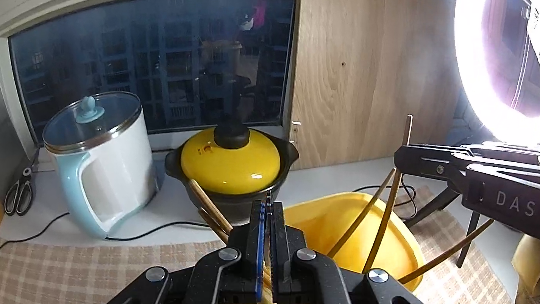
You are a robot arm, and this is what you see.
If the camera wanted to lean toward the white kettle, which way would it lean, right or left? Left
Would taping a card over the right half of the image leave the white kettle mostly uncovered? Yes
